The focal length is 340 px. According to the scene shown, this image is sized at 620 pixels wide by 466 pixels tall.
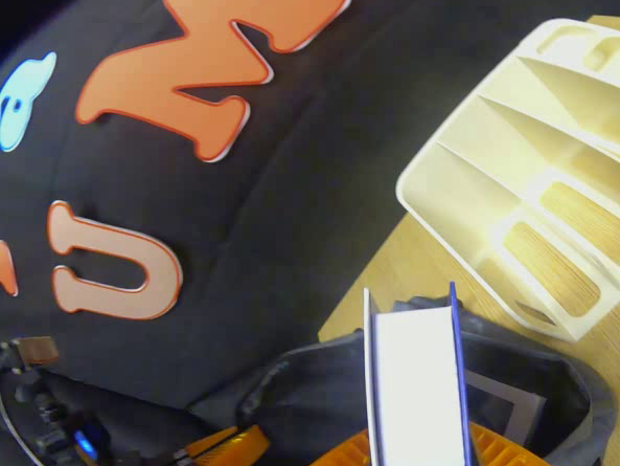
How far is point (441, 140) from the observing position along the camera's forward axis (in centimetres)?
35.7

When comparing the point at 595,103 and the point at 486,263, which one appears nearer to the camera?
the point at 595,103

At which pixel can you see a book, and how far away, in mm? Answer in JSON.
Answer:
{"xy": [418, 450], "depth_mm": 86}

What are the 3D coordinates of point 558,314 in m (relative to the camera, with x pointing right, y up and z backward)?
(0.281, -0.099, -0.295)

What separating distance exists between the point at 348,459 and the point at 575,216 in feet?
1.355

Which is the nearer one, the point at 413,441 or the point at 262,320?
the point at 413,441

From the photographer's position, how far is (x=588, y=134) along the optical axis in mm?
328

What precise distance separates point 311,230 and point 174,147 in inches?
12.62

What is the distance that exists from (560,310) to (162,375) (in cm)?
88.5

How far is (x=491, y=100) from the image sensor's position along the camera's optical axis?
0.313m

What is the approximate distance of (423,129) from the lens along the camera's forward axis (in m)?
0.561

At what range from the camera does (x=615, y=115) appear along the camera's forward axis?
234mm

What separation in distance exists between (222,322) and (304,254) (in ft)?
0.848

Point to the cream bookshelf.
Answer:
[577, 169]

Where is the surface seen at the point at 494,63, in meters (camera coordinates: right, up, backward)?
(0.298, 0.382, -0.486)

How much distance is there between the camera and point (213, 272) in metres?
0.656

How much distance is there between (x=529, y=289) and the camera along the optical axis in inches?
13.71

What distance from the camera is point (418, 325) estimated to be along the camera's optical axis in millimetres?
112

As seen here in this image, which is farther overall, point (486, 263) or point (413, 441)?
point (486, 263)
